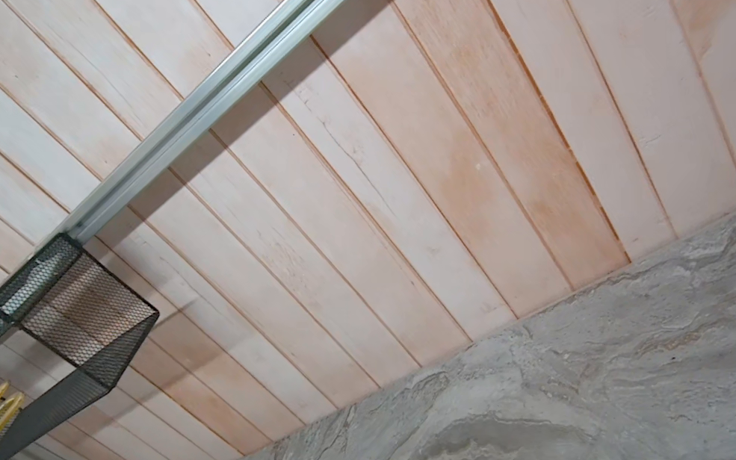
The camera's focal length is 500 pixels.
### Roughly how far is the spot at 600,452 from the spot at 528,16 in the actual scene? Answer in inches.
13.5

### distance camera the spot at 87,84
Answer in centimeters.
52.9

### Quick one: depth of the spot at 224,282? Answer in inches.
24.8

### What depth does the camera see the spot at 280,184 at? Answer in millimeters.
553

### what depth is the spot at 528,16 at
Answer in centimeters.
41.9

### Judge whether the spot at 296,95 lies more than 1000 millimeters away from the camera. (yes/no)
No

